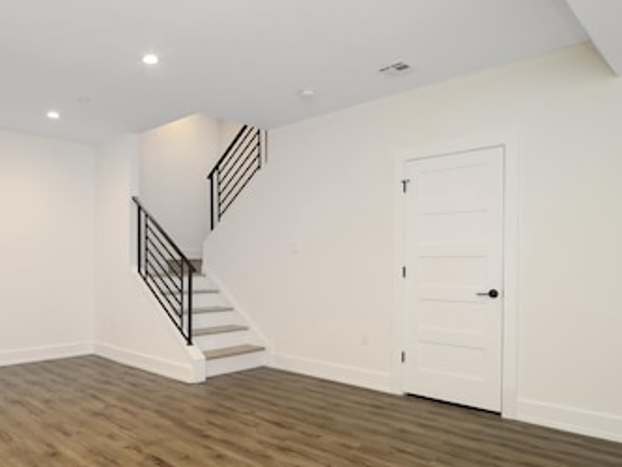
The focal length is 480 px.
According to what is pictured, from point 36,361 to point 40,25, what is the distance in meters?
4.06

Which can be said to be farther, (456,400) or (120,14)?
(456,400)

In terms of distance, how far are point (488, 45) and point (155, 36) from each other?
2.39 meters

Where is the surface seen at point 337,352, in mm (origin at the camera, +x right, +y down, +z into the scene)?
(218, 1262, 5164)

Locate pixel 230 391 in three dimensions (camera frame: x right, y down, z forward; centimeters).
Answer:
(-79, 152, 445)

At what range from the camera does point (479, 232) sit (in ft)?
14.7

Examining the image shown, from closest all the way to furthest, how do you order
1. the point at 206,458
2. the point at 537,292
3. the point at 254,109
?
the point at 206,458, the point at 537,292, the point at 254,109

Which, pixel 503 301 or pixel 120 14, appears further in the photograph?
pixel 503 301

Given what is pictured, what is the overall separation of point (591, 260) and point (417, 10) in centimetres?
221

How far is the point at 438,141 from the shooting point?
4688 millimetres

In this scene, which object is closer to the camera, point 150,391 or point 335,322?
point 150,391

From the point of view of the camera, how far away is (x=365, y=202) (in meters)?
5.08

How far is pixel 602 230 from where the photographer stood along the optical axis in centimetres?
403

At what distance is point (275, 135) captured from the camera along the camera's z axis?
584cm

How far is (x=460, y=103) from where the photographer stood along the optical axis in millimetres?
4606

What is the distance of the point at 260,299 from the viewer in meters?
5.79

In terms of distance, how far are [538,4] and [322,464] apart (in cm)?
308

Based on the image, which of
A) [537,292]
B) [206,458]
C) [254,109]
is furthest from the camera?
[254,109]

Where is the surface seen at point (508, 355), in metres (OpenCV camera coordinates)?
(1.51, 1.01, 4.28)

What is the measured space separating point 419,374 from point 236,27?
3.37 m

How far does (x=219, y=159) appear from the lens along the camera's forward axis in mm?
7325

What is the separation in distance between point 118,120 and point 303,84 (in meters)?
2.14

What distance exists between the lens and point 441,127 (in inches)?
184
